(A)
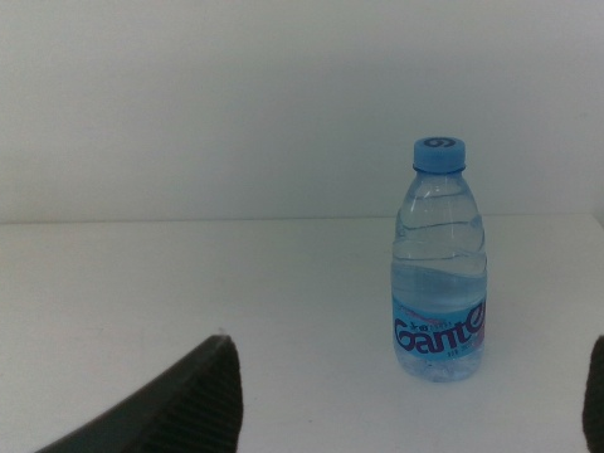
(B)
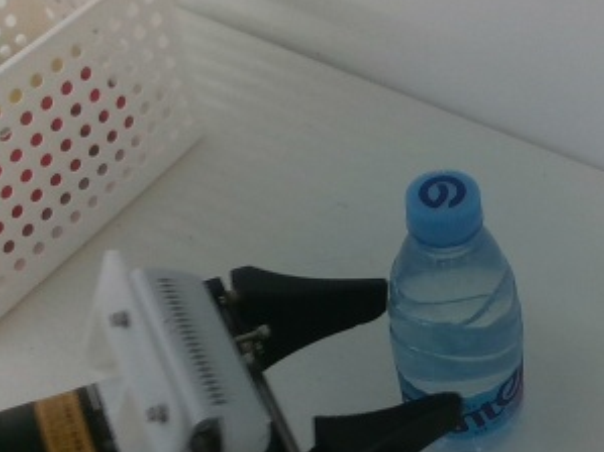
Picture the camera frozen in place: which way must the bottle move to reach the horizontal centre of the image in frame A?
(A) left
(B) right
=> (A) left
